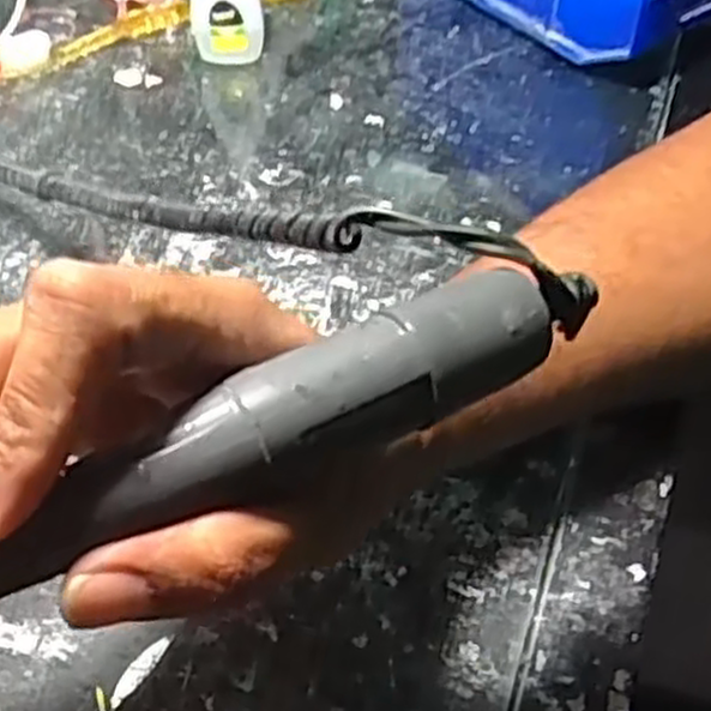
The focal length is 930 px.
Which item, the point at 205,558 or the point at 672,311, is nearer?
the point at 205,558

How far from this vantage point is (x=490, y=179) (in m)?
0.429

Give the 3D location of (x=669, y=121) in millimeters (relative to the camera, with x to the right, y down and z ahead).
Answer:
(146, -106, 472)

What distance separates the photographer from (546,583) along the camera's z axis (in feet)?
0.970

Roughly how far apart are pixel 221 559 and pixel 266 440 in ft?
0.082

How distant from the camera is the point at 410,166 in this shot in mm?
438

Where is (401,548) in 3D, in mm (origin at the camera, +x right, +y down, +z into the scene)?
(15, 65, 301)

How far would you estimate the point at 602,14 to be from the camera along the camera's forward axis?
0.488 meters

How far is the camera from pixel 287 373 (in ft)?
0.625

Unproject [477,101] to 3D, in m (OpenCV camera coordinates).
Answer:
(0.056, -0.117, 0.469)

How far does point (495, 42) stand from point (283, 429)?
372 mm

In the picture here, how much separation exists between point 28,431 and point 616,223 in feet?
0.693

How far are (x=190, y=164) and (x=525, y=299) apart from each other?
0.269m

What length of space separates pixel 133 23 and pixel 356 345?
37.8cm

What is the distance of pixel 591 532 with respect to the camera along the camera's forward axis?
0.308m

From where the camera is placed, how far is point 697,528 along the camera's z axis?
1176mm

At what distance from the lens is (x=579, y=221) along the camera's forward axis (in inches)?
12.34

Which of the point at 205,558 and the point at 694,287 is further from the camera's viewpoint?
the point at 694,287

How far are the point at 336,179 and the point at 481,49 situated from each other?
122 millimetres

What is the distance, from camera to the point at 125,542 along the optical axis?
17.1 centimetres
